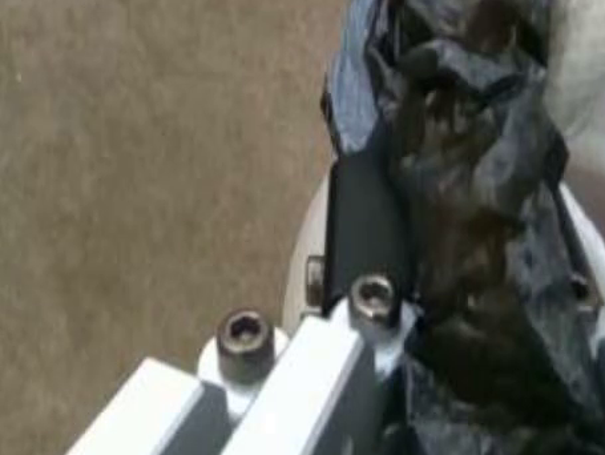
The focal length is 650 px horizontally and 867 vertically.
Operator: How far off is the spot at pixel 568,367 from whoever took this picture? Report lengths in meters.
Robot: I'd estimate 0.085 meters.
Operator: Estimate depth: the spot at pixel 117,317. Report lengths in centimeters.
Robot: It's 46.9 centimeters away.
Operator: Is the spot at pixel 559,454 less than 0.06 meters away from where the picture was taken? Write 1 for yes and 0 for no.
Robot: 0
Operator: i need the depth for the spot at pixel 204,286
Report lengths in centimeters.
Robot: Maybe 48.9 centimeters.
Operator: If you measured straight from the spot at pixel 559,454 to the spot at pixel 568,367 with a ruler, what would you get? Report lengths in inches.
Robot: They're about 0.3 inches apart.
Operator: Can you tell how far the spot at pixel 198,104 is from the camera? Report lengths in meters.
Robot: It's roughly 0.539 meters from the lens.
